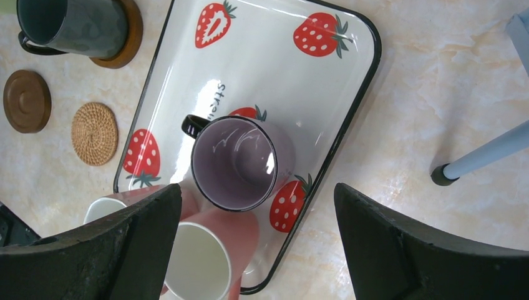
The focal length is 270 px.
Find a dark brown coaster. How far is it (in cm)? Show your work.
Location: (26, 90)
Edge pixels: (27, 70), (27, 132)
Apparent size = 132 - 70 = 62 px
Physical size ≈ 10.6 cm
Distance from the camera = focal length × physical size / apparent size = 270 × 10.6 / 62 = 46.2 cm
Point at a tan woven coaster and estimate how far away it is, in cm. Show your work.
Location: (94, 127)
Edge pixels: (94, 102), (94, 165)
Apparent size = 165 - 102 = 63 px
Physical size ≈ 9.9 cm
Distance from the camera = focal length × physical size / apparent size = 270 × 9.9 / 63 = 42.4 cm
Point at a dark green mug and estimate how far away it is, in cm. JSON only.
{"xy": [68, 26], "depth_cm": 30.6}
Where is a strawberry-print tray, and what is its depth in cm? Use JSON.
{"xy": [271, 60], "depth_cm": 31.9}
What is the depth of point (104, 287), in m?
0.07
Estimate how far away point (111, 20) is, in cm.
34.9
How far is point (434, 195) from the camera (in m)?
0.28
